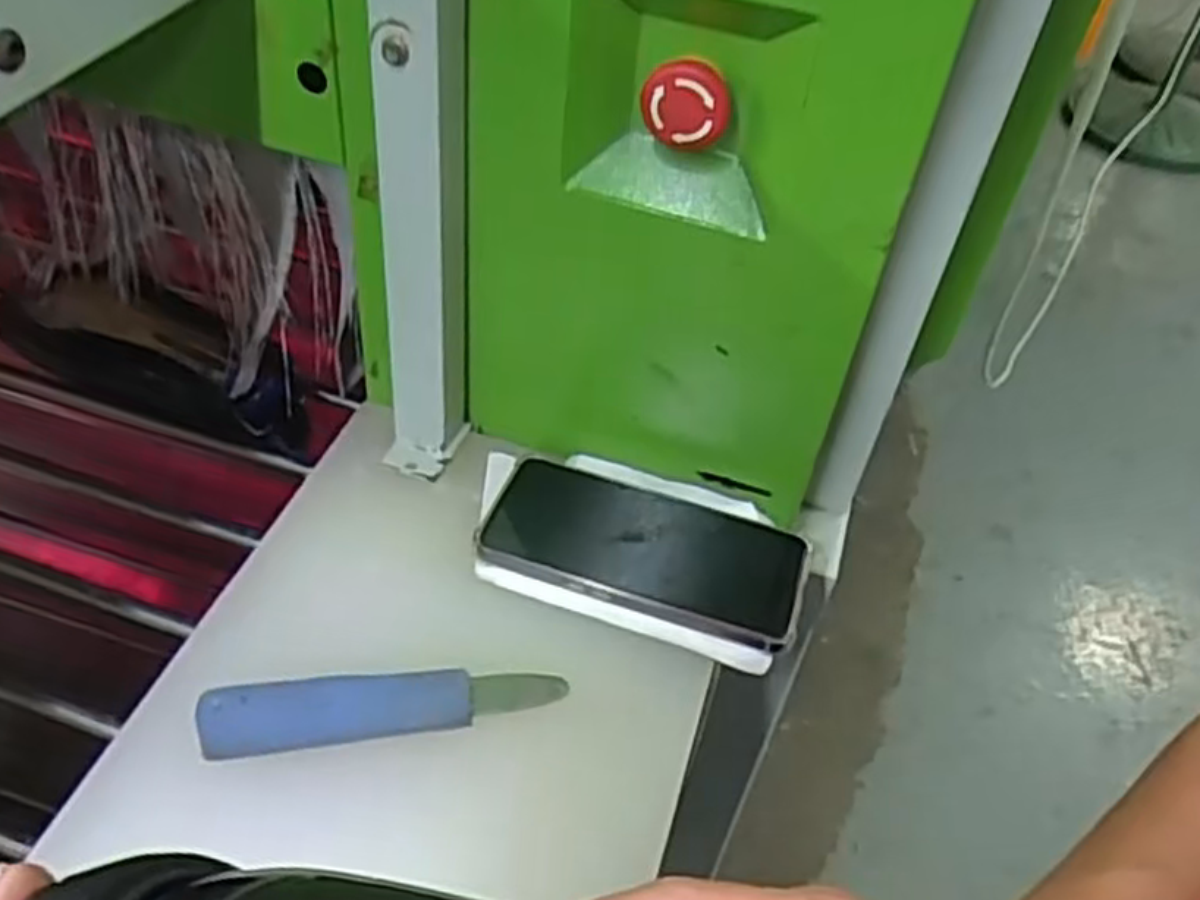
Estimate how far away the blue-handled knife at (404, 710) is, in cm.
45.8
